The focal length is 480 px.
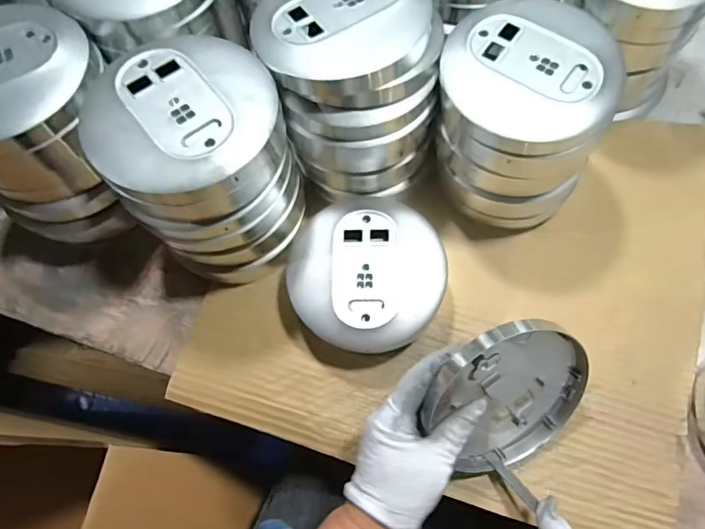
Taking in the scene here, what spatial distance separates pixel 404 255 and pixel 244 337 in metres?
0.166

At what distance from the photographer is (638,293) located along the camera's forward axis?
1.383ft

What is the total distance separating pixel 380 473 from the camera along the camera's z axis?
0.314 m

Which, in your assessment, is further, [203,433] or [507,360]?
[203,433]

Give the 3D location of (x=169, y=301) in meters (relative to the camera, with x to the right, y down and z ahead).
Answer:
(-0.170, 0.038, 0.470)

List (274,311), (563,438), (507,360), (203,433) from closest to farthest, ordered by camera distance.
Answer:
(507,360), (563,438), (274,311), (203,433)

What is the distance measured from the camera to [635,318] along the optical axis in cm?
41.2

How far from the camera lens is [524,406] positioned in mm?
380

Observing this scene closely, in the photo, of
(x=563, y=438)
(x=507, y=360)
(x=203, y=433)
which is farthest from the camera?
(x=203, y=433)

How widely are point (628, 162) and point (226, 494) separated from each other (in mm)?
589

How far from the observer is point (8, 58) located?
15.42 inches

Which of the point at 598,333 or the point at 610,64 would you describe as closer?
the point at 610,64

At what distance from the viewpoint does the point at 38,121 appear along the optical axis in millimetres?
386

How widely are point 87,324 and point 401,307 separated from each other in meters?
0.298

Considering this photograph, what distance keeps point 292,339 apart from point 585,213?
30.9 centimetres

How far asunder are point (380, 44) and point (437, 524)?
42.7 centimetres

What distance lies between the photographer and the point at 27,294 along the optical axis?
1.603 ft

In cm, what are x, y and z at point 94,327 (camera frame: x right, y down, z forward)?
(-23.8, 6.2, 46.9)

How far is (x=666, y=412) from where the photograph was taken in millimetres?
379

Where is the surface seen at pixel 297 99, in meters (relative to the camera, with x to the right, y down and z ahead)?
(-0.040, -0.123, 0.390)

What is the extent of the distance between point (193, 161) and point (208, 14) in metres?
0.184

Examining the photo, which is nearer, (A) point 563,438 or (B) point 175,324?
(A) point 563,438

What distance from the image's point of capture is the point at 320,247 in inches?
16.51
